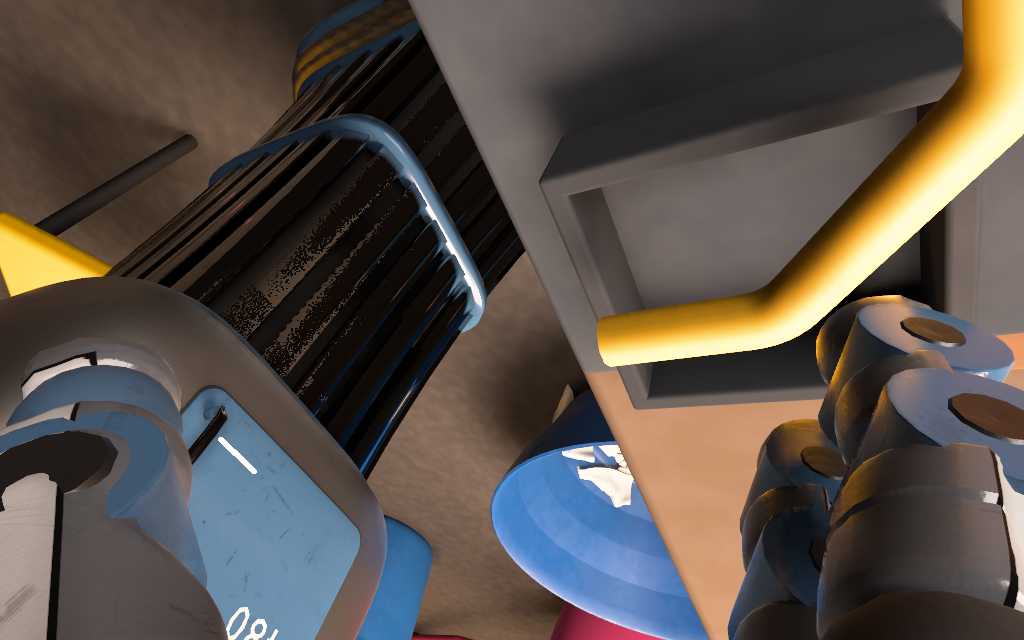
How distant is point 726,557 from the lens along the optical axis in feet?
1.22

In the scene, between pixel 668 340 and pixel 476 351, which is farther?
pixel 476 351

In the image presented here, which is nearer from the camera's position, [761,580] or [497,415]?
[761,580]

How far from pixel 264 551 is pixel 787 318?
358 mm

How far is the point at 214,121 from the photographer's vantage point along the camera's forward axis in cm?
130.9

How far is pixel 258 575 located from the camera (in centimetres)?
36.5

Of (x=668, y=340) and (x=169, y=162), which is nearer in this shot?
(x=668, y=340)

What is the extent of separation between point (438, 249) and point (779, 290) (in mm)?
525

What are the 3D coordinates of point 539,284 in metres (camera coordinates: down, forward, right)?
(-0.084, 1.347, 0.065)

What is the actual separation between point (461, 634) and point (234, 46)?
3082mm

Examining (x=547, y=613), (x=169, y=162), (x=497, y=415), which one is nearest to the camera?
(x=169, y=162)

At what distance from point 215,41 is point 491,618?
2.74 metres

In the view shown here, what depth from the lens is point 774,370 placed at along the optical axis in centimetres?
21.0

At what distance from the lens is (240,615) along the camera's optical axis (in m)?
0.35

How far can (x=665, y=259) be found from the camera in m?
0.22

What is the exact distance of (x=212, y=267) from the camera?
445 millimetres

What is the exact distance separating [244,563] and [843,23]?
1.328 ft

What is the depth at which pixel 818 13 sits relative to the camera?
156 millimetres

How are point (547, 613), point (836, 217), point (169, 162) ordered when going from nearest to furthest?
point (836, 217), point (169, 162), point (547, 613)

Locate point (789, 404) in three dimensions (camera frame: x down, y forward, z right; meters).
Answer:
(0.040, 0.269, 0.132)

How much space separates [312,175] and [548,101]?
40.7 cm

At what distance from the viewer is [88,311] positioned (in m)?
0.33

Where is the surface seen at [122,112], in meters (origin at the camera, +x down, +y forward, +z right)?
(-0.503, 1.372, -0.944)
